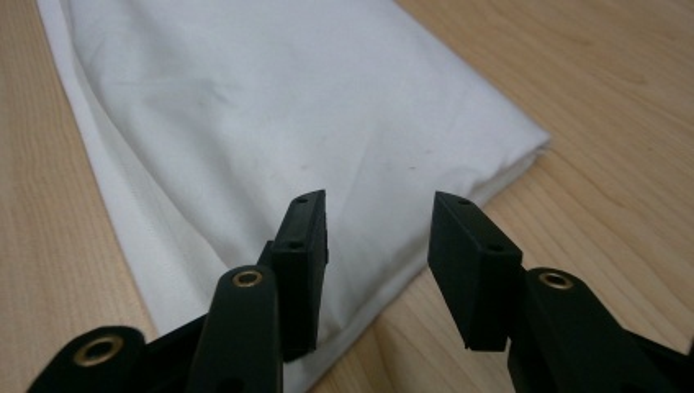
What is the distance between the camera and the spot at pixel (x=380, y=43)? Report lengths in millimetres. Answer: 212 mm
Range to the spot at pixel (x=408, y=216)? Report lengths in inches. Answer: 6.0 in
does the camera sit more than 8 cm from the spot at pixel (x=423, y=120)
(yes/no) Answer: yes
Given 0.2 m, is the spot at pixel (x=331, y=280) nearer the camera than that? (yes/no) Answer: yes
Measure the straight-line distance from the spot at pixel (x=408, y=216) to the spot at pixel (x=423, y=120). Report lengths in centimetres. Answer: 5.9 cm
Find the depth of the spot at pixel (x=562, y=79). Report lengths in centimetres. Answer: 21.4 cm
